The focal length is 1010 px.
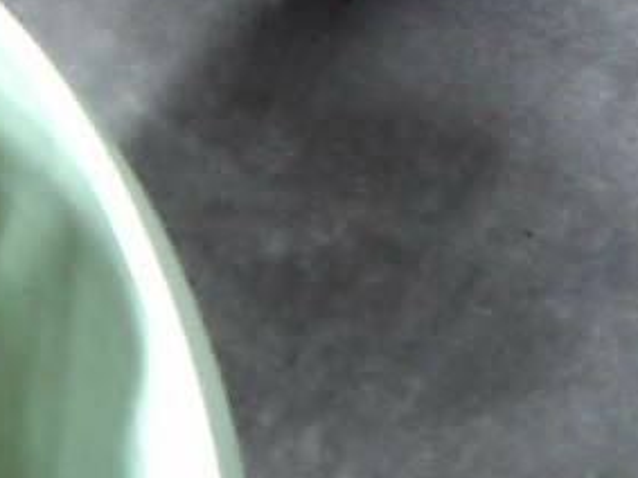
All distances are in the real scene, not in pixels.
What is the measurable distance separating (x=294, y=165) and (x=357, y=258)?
1.29 inches

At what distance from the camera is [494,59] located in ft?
0.813

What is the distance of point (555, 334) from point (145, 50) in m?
0.145

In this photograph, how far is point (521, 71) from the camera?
244 mm

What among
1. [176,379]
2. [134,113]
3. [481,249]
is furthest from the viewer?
[134,113]

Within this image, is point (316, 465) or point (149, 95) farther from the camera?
point (149, 95)

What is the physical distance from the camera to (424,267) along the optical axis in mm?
234

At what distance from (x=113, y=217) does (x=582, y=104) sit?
16.5cm

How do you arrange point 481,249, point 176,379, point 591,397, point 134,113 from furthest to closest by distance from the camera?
point 134,113, point 481,249, point 591,397, point 176,379

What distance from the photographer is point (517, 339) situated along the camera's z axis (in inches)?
8.70

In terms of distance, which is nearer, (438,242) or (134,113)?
(438,242)

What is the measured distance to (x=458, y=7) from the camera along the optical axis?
0.257 metres

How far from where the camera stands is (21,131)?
115mm

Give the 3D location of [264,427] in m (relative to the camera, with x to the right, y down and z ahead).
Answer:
(-0.012, 0.044, 0.233)

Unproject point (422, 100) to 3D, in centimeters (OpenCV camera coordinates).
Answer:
(2.5, -3.3, 25.2)

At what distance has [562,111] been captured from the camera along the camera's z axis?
23.7cm

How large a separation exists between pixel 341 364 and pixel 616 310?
60 millimetres

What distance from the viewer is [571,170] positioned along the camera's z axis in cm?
23.1

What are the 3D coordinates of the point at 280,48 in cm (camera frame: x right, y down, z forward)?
(-1.0, -5.0, 27.4)

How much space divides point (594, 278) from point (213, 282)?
0.300 feet

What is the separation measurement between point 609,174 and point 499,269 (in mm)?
31

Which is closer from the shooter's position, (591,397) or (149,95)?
(591,397)

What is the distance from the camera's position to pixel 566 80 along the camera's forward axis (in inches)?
9.41
